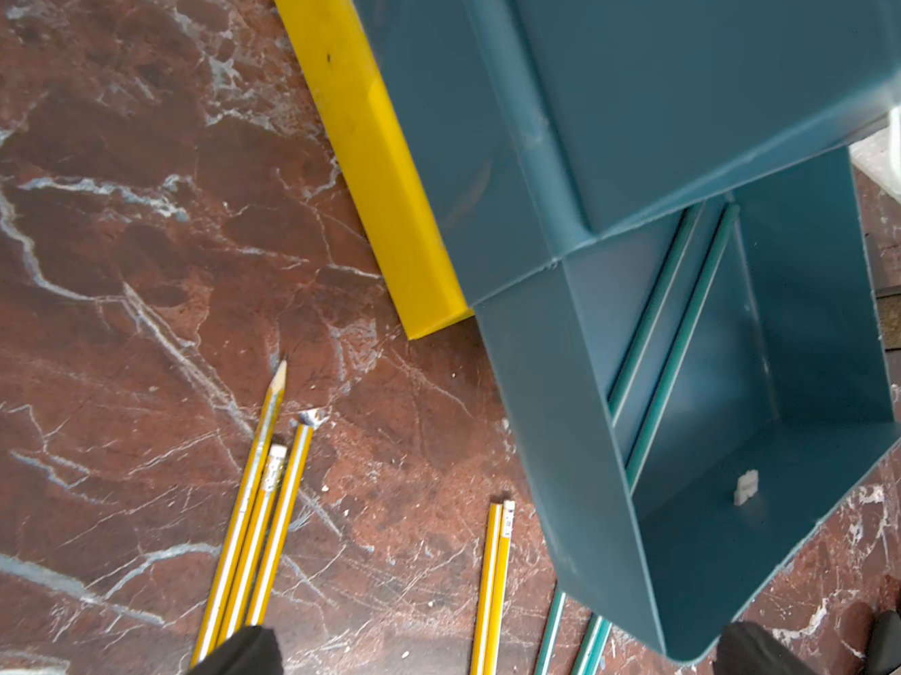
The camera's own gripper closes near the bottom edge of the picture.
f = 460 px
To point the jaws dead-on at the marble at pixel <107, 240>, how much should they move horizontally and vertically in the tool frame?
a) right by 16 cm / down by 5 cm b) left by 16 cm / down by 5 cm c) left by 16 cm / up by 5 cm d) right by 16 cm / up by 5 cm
c
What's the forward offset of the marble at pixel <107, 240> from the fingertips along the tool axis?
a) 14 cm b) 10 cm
a
